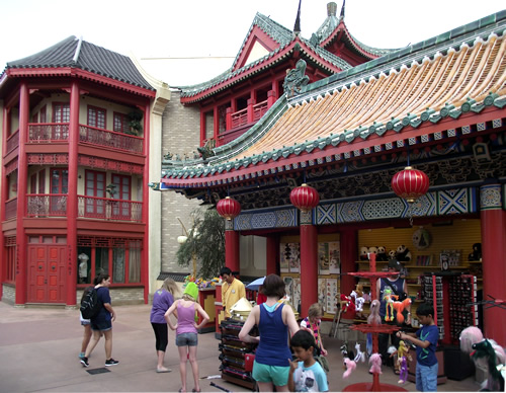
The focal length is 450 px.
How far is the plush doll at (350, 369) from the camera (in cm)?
478.5
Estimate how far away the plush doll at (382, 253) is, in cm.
1007.8
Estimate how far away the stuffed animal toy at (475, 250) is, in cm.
843.0
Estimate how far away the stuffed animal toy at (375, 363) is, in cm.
523.8
